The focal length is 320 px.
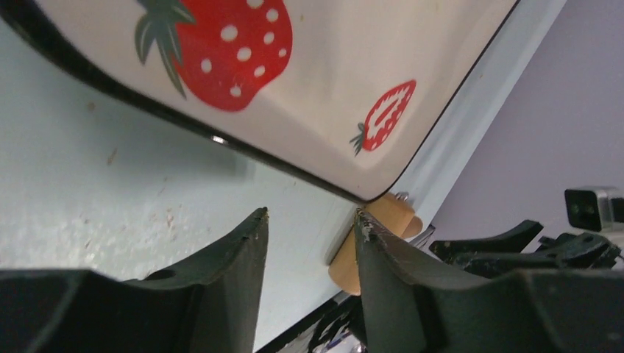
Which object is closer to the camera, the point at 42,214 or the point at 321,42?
the point at 42,214

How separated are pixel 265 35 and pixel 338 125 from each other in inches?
2.98

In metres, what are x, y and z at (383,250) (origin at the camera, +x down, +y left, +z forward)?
(0.022, -0.021, 0.097)

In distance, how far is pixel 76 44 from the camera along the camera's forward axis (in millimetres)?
73

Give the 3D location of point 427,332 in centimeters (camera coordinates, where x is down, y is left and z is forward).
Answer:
(3.3, -2.4, 6.6)

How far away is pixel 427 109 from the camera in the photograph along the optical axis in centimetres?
25.9

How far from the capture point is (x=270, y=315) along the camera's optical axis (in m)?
0.26

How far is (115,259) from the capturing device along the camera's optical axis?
115 millimetres

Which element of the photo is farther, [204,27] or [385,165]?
[385,165]

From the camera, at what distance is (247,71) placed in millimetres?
113

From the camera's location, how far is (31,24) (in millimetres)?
66

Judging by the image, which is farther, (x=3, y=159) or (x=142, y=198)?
(x=142, y=198)

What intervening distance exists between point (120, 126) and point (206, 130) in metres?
0.03

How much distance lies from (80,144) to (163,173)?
0.03 metres

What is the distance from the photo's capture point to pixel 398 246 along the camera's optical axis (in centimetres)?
10.1

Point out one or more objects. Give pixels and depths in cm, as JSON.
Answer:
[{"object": "strawberry tray", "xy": [368, 59], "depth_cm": 16.4}, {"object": "table", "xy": [88, 184], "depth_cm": 9.4}]

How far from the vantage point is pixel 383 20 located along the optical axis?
0.16 meters

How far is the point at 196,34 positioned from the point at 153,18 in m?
0.01
